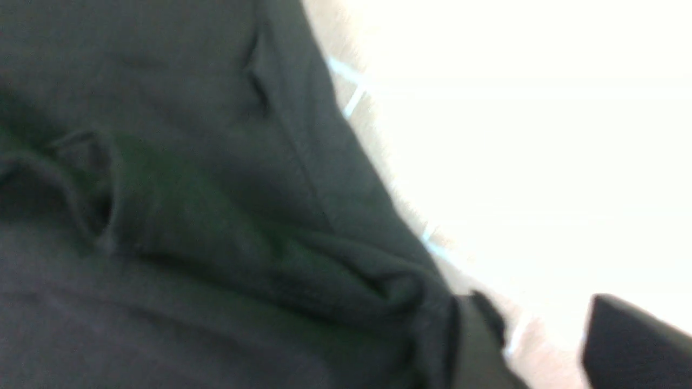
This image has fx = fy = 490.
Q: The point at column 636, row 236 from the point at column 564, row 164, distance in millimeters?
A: Approximately 37 mm.
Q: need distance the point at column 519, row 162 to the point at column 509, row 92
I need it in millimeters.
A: Approximately 25 mm.
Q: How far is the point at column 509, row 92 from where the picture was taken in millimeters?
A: Approximately 171 mm.
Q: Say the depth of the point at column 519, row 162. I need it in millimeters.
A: Approximately 170 mm.
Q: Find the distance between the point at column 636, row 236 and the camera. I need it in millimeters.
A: Approximately 174 mm.
